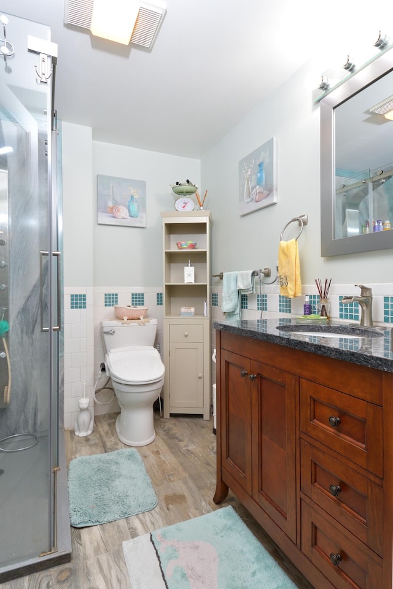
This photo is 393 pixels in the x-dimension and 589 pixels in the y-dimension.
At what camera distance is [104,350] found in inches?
107

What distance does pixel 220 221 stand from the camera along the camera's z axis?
284 centimetres

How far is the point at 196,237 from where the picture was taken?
3029 millimetres

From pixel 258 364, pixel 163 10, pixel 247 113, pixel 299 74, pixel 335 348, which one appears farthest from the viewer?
pixel 247 113

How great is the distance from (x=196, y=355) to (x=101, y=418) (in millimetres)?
973

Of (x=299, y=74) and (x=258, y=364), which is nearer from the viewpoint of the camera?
(x=258, y=364)

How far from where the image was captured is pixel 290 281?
1.79 m

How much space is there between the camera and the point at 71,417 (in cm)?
254

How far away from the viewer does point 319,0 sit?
145 centimetres

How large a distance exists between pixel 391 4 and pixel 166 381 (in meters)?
2.64

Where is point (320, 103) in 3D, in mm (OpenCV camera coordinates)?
(657, -1007, 1688)

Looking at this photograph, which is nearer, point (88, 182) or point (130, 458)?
point (130, 458)

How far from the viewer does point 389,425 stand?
2.41 feet

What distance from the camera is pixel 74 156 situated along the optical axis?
256 centimetres

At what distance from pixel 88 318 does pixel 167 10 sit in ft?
6.70

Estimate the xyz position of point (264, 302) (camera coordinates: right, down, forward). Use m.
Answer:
(0.47, 0.05, 2.19)

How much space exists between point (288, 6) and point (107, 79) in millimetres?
1108

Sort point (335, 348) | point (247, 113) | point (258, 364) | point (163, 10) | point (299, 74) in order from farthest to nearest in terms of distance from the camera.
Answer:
1. point (247, 113)
2. point (299, 74)
3. point (163, 10)
4. point (258, 364)
5. point (335, 348)

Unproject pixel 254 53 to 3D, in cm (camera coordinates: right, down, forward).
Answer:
(32, -135, 178)

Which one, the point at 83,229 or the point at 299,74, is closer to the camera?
the point at 299,74

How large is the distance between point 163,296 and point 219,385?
1.41 metres

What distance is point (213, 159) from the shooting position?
293 centimetres

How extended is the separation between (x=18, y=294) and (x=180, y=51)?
5.11 feet
